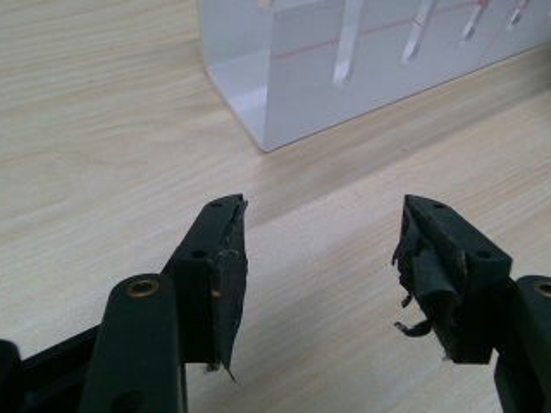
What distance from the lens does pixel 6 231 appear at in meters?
0.145

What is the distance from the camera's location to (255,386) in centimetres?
12.3

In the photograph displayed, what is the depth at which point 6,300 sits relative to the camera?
0.131 m

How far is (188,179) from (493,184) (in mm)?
144

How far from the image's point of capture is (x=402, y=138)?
18.7cm

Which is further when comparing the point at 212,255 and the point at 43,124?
the point at 43,124

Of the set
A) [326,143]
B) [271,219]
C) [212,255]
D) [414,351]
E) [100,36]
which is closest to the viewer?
[212,255]

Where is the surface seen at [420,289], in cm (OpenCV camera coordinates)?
(3.3, 1.9, 8.3)

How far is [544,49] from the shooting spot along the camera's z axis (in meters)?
0.243

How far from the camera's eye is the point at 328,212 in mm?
160

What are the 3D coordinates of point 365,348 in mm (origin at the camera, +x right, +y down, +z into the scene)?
(32, 51, 131)

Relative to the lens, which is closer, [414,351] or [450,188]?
[414,351]

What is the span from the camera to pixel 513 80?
22.1cm

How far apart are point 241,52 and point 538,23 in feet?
0.565

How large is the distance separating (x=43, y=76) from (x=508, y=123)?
0.804 ft

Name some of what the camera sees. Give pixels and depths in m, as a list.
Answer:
- white slotted rack [341, 69]: 0.159 m

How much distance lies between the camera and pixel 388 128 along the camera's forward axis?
190mm

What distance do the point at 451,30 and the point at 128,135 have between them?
0.159 meters
